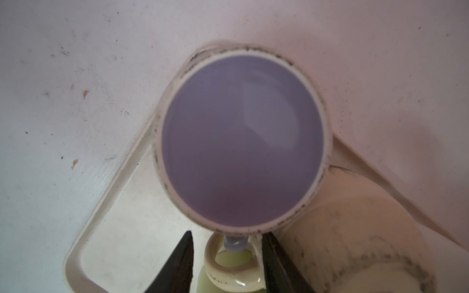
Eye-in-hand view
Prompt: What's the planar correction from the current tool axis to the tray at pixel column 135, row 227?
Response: 8.8 cm left / 5.6 cm down

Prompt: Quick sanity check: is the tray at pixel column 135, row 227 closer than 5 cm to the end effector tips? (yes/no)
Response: no

